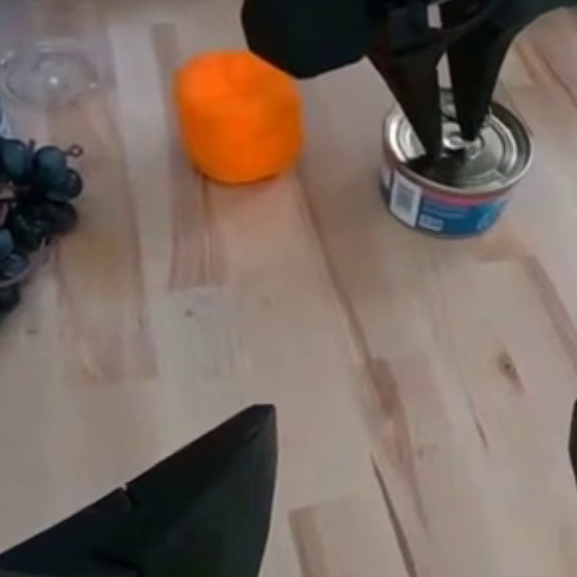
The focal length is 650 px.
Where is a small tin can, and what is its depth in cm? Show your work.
Pixel: (444, 195)
Edges: (384, 151), (517, 179)
Apparent span = √((517 − 384)² + (179 − 151)²) = 136 px
Actual span ≈ 7.5 cm
Distance from the camera = focal length × actual span ÷ apparent span = 650 × 7.5 ÷ 136 = 35.8 cm
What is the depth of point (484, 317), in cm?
35.4
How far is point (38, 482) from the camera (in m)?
0.278
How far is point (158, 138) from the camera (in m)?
0.398
